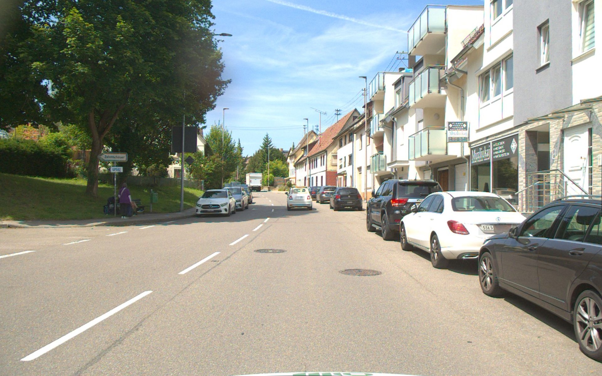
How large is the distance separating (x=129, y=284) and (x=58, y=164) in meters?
33.9

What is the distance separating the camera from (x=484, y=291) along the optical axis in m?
7.70

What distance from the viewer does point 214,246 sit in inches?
525

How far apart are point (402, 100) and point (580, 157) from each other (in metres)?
21.4

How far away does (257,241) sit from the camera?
1492 cm

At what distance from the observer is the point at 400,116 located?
107ft

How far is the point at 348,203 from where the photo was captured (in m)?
30.8

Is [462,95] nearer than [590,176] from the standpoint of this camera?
No

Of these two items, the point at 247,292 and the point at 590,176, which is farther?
the point at 590,176

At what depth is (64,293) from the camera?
7.30 meters

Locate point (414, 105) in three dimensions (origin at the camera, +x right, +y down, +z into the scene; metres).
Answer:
(5.68, -4.01, 26.64)

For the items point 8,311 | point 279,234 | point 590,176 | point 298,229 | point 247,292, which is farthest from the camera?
point 298,229

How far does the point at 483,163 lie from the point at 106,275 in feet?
48.2

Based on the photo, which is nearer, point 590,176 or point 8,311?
point 8,311

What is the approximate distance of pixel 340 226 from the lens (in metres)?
20.9

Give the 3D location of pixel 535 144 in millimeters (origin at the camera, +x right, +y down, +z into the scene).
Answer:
(7001, -1182, 15430)

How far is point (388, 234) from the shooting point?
49.0 feet

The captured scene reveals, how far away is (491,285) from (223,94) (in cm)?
3078

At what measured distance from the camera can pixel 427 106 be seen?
2661 centimetres

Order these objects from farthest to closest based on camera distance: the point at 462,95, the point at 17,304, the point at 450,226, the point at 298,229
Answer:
the point at 462,95 > the point at 298,229 > the point at 450,226 > the point at 17,304

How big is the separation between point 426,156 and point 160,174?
30.0m

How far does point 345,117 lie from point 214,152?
17793mm

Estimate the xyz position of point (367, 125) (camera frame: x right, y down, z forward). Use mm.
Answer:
(5397, -4956, 44339)
